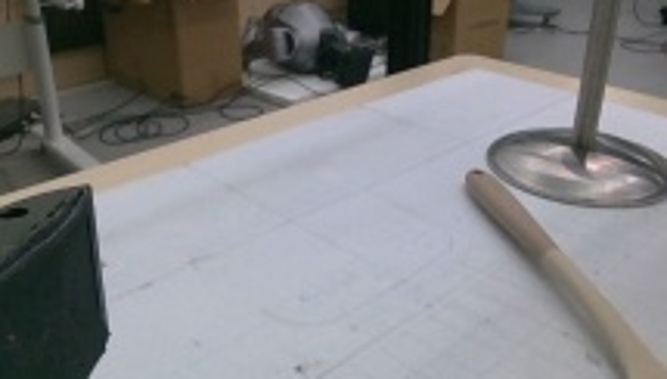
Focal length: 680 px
Input: How far does the spot at (x=116, y=184) lie from the point of view of this shot?
A. 850mm B. 315mm C. 518mm D. 1397mm
Output: C
Input: what is distance of the spot at (x=85, y=45) to the camera
A. 859mm B. 1251mm C. 1822mm D. 2653mm
Output: D
Input: Compute the depth of the ladle near (x=590, y=309) in camera coordinates.
A. 91mm B. 366mm C. 182mm
Output: B
Input: What depth would a depth sensor at the camera report for the spot at (x=367, y=29)?
A. 3311mm B. 1495mm C. 2225mm
Output: A
Input: Measure the straight-line distance from the ladle near (x=590, y=309) to the spot at (x=116, y=184).
A. 349mm B. 133mm C. 566mm D. 215mm
Output: A
